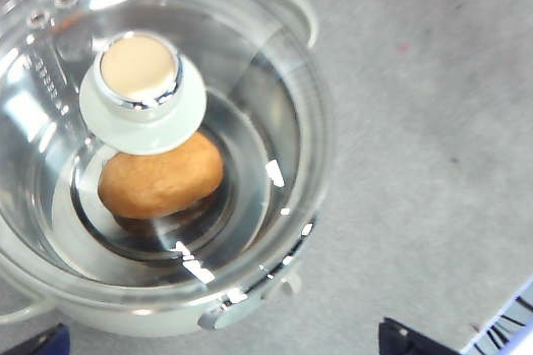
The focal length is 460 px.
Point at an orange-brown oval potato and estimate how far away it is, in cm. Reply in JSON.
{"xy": [139, 186], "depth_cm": 30.0}
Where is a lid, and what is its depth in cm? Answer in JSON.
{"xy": [26, 156], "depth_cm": 32.5}
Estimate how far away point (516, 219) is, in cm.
44.9
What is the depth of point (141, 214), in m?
0.321
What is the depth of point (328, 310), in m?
0.413
